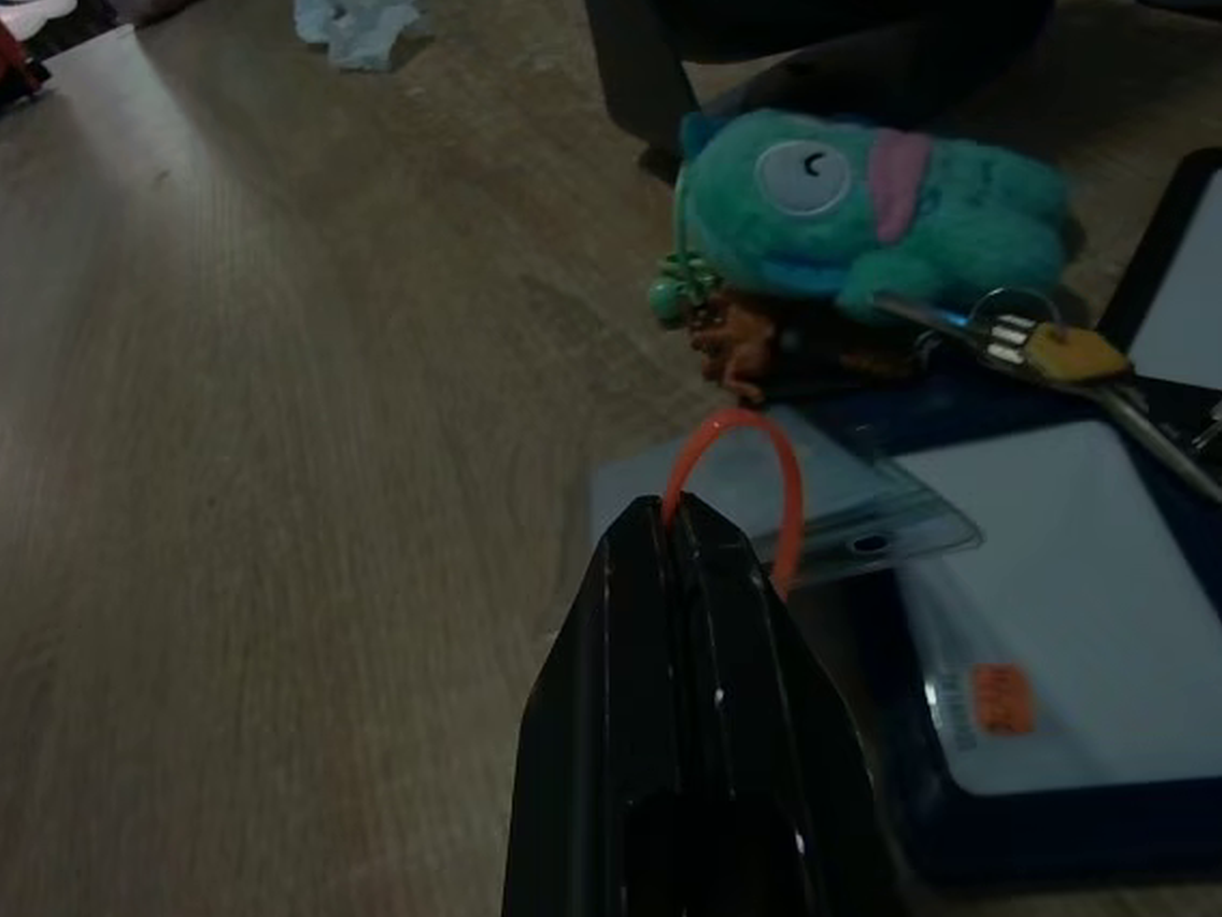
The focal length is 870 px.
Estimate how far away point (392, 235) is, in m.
0.347
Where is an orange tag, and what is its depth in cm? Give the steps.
Position in the image: (1001, 692)
Edges: (1003, 664), (1003, 735)
Size in pixels = 735 - 664 = 71 px
Actual size: about 1.1 cm
Depth = focal length * actual size / size in pixels = 870 * 1.1 / 71 = 13.5 cm
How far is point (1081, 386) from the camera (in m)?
0.170
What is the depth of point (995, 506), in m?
0.162
